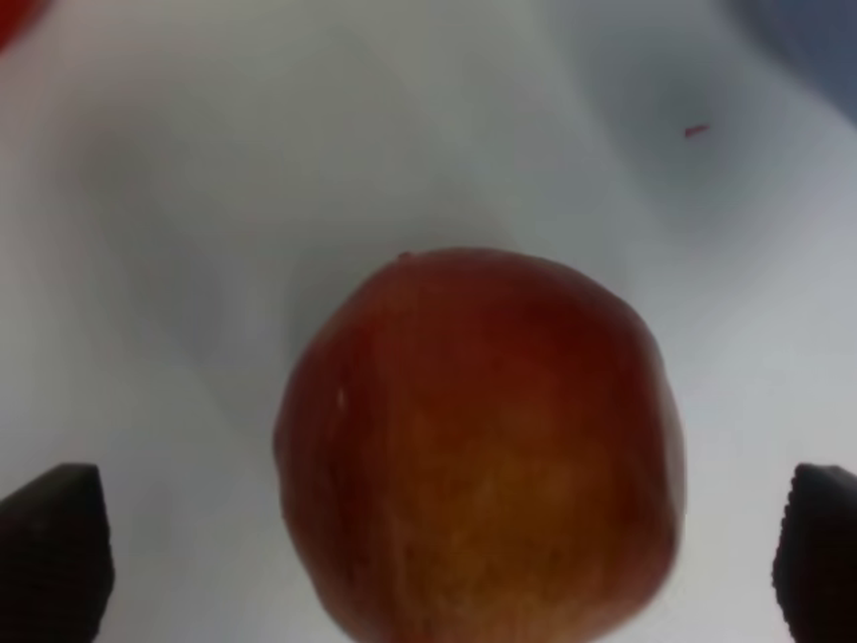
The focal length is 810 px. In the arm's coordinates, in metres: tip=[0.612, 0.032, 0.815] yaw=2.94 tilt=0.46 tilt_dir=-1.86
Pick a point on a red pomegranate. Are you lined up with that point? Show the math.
Red pomegranate: at (482, 441)
Where the gripper would land: (448, 525)
Offset right in the image ≈ 0.003 m
Offset up in the image ≈ 0.014 m
Image right, in the arm's axes = (cos(yaw), sin(yaw)) = (cos(2.94), sin(2.94)) = (-0.980, 0.200)
Image up, in the arm's axes = (-sin(yaw), cos(yaw)) = (-0.200, -0.980)
Move = offset right · image right + offset up · image up = 0.003 · (-0.980, 0.200) + 0.014 · (-0.200, -0.980) = (-0.006, -0.013) m
Target = tip + move = (0.612, 0.032) + (-0.006, -0.013) = (0.606, 0.019) m
Length of the move = √((-0.006)² + (-0.013)²) = 0.014 m
Lined up (within 0.02 m)? 0.014 < 0.02, so yes
